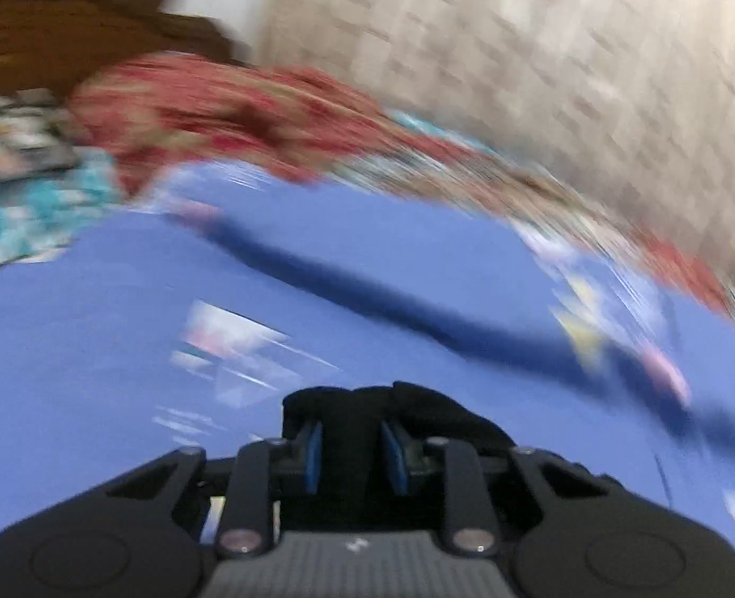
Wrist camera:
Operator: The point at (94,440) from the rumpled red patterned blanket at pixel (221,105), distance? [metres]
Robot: 0.579
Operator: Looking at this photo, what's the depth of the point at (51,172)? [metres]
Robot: 0.365
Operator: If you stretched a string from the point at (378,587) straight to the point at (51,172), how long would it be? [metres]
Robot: 0.557
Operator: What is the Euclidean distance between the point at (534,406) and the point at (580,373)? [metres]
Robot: 0.070
